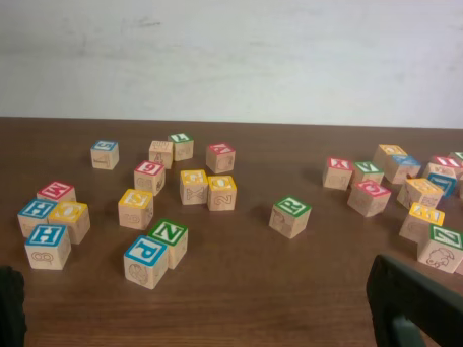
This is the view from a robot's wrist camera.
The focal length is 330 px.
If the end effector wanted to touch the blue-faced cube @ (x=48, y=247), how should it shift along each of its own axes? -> 4.8 inches to the left, 4.8 inches down, 6.2 inches forward
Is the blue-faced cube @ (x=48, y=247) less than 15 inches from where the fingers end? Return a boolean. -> true
